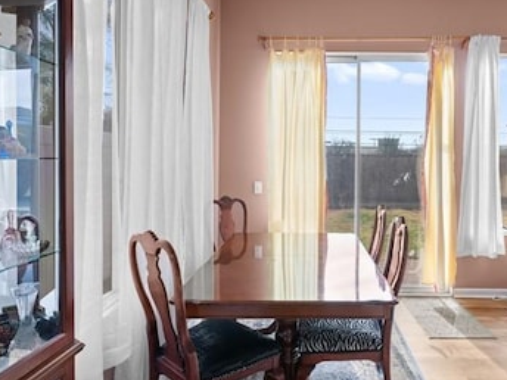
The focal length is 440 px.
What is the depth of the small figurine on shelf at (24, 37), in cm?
108.0
